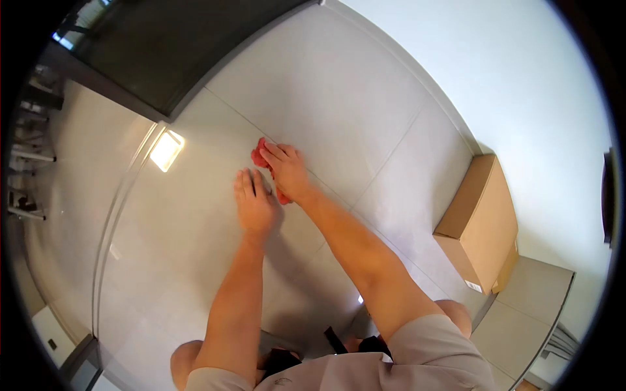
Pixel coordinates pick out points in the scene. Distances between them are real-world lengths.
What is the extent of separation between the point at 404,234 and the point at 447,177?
0.28 metres

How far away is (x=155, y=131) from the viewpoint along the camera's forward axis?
439 millimetres

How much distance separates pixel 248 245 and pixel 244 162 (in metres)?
0.22

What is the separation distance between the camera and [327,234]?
15.09 inches

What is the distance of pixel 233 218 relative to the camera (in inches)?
19.06

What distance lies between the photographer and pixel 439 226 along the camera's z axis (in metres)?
0.60

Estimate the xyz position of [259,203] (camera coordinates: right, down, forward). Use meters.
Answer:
(-0.127, 0.016, 0.473)

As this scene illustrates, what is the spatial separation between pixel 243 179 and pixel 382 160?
1.301 feet

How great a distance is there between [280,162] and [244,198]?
0.12 m

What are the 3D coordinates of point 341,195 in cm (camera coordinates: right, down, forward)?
(8.2, -0.6, 55.3)

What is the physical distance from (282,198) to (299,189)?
0.08 m

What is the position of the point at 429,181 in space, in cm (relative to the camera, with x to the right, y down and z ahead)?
(40.3, -5.3, 60.2)

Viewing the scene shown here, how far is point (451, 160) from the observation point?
61.3 cm

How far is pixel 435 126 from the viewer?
0.59m

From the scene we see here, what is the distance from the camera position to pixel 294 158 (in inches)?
18.50

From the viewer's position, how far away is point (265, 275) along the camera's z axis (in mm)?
521

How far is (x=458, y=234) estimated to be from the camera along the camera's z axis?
0.51 metres
